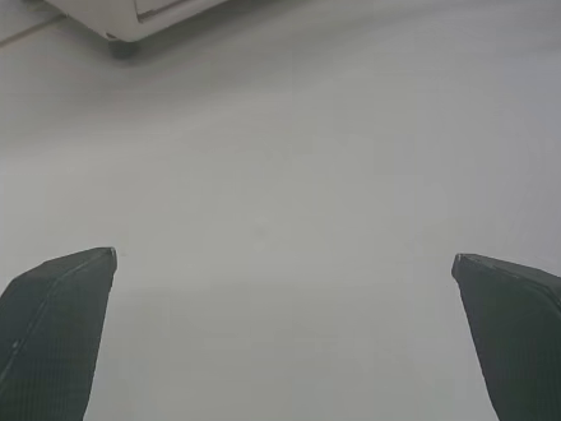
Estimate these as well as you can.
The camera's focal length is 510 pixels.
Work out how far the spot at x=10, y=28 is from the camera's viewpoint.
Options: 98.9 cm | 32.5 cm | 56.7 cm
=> 32.5 cm
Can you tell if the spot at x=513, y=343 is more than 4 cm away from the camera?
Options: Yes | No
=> Yes
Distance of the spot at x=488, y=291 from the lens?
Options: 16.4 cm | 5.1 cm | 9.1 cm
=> 9.1 cm
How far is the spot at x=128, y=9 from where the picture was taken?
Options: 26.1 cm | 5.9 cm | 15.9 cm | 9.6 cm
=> 26.1 cm
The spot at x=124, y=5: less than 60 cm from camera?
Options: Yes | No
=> Yes
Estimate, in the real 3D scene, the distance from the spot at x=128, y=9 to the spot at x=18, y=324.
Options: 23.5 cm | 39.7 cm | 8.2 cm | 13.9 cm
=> 23.5 cm
